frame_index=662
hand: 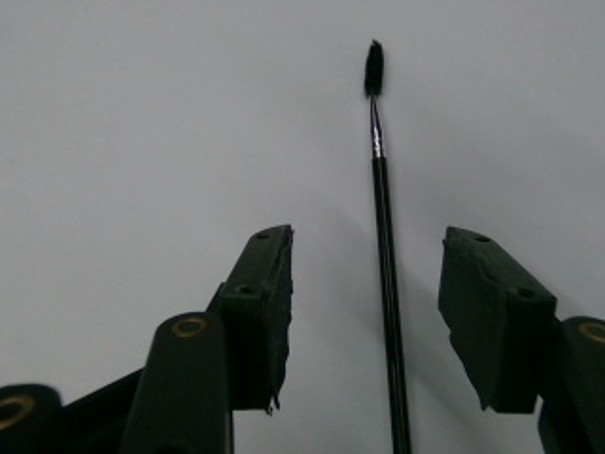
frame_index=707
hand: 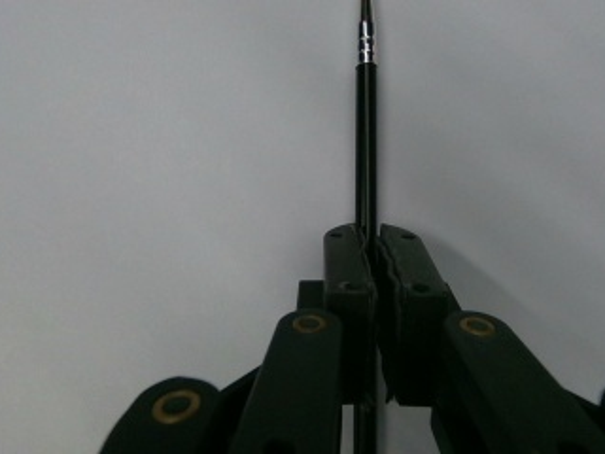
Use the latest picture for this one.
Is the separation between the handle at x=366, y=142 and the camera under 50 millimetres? No.
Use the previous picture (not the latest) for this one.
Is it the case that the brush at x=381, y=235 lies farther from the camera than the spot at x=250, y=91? No.
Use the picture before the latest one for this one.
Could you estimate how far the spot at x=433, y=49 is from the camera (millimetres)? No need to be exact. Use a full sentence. Relative to the camera, the spot at x=433, y=49 sits at a depth of 176 millimetres.
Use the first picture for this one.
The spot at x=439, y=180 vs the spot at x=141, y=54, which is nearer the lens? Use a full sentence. The spot at x=439, y=180 and the spot at x=141, y=54 differ in depth, and the closer of them is the spot at x=439, y=180.
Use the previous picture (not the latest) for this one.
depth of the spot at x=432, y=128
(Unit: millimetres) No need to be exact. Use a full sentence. The spot at x=432, y=128 lies at roughly 165 millimetres from the camera.
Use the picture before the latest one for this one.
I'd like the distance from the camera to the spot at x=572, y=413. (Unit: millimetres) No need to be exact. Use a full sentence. Measured from the camera, the spot at x=572, y=413 is 58 millimetres away.
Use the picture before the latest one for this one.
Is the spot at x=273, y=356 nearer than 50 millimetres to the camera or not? No.
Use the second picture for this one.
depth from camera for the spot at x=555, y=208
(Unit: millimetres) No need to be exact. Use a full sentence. The estimated depth of the spot at x=555, y=208 from the camera is 108 millimetres.
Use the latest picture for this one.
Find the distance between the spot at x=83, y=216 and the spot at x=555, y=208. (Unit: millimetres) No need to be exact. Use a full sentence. The direct distance between the spot at x=83, y=216 and the spot at x=555, y=208 works out to 134 millimetres.
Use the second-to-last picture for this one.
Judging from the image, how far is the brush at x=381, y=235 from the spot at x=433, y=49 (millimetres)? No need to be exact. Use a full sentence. The straight-line distance between the brush at x=381, y=235 and the spot at x=433, y=49 is 89 millimetres.
